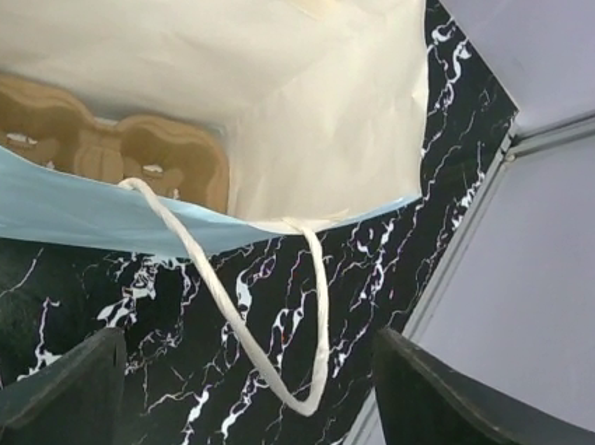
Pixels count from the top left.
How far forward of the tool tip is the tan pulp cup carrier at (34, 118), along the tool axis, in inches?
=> Projected onto the approach axis, the distance from the fingertips to the tan pulp cup carrier at (34, 118) comes to 10.3 inches.
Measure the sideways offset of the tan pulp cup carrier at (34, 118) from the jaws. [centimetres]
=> The TCP must translate sideways to align with the tan pulp cup carrier at (34, 118), by 15.9 centimetres to the left.
